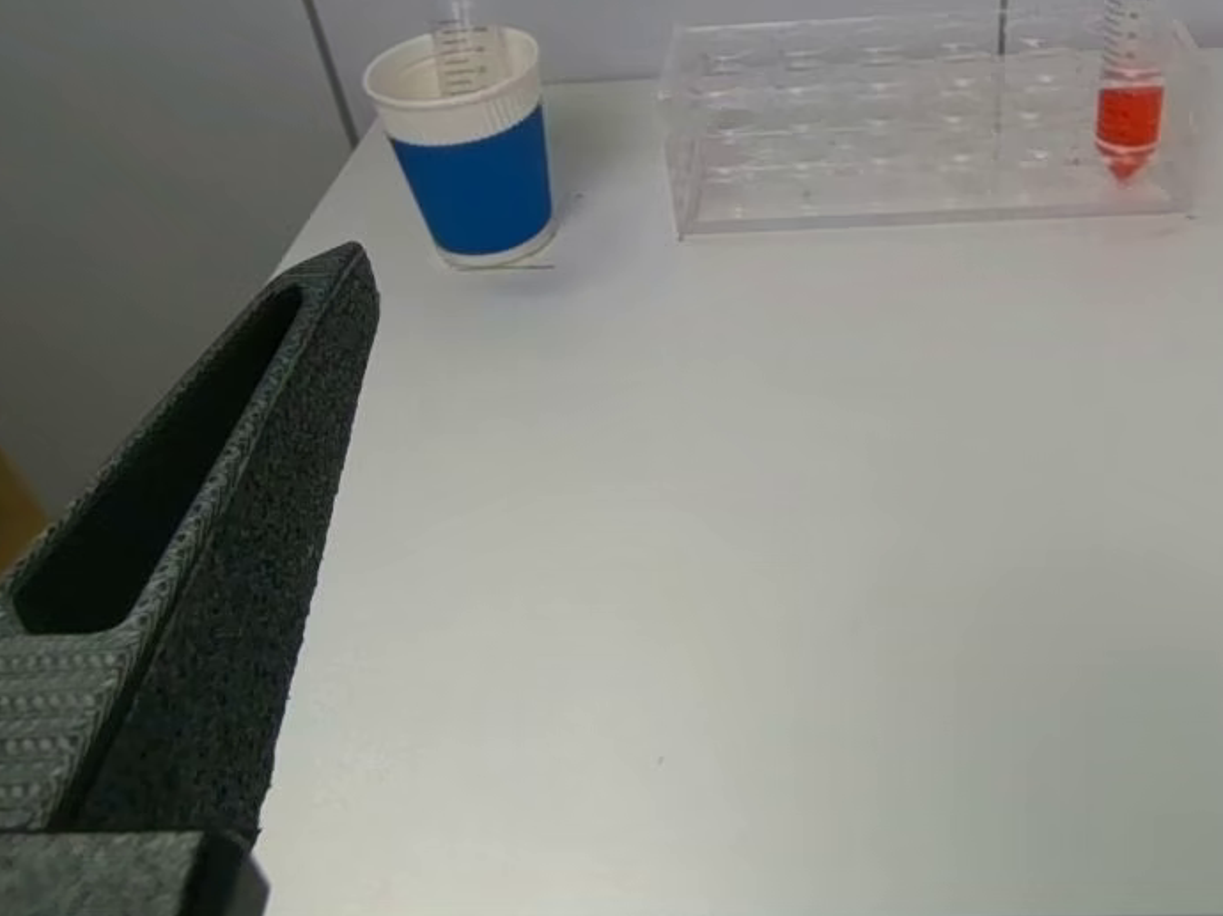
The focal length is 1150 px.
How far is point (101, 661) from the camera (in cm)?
7.2
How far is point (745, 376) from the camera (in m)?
0.481
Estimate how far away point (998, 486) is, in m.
0.417
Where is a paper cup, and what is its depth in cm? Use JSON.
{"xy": [468, 137], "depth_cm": 51.1}
